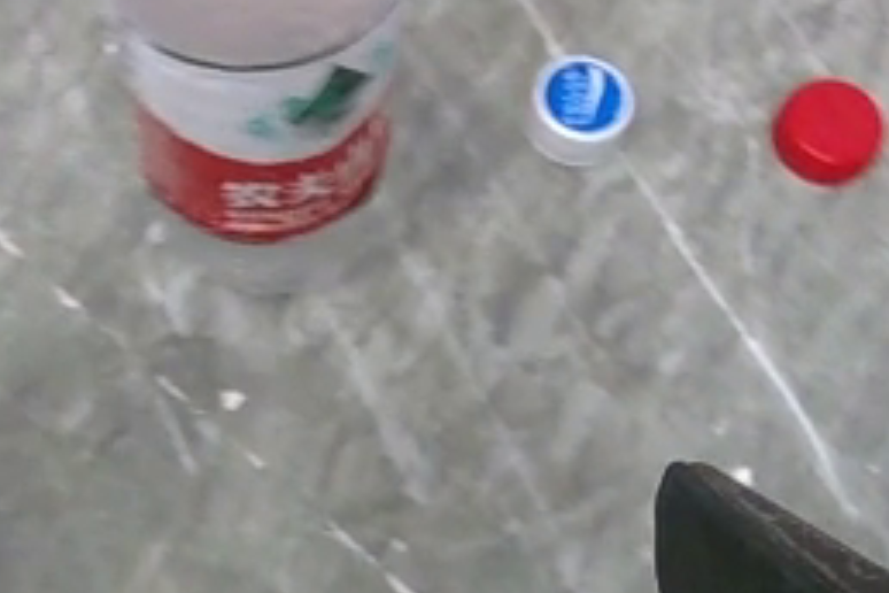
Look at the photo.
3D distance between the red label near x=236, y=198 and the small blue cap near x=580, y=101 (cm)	12.8
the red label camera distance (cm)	32.2
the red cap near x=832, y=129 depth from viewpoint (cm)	40.1
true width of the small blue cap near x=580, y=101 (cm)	3.0
